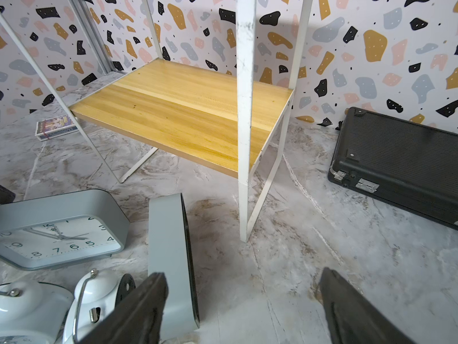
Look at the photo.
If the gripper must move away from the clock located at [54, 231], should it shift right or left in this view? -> Right.
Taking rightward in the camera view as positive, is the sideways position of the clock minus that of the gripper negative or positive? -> Negative.
